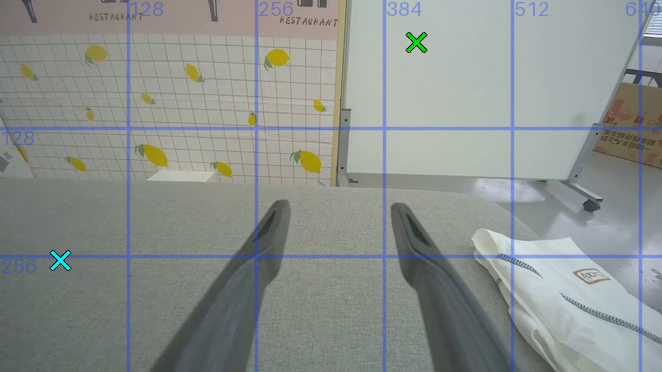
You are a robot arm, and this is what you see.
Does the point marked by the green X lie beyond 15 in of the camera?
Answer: yes
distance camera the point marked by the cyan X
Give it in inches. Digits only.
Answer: 10.8
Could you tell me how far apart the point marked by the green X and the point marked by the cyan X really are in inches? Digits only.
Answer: 42.9
